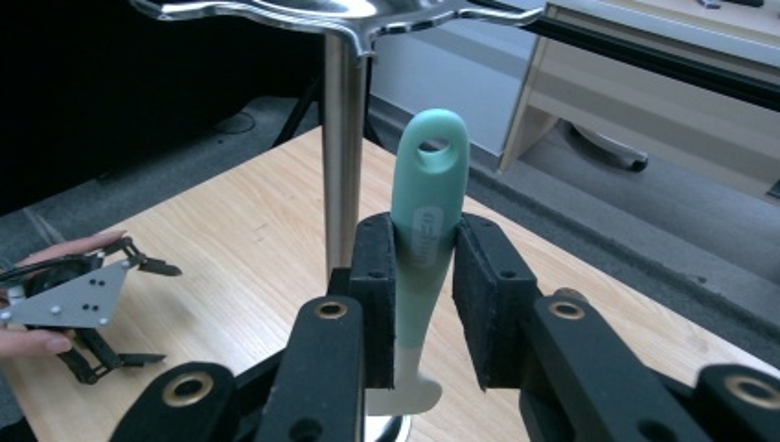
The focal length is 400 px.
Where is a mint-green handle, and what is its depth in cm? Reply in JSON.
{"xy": [431, 172], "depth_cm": 9.2}
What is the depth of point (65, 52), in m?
1.14
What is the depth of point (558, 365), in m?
0.06
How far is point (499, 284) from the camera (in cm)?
7.5
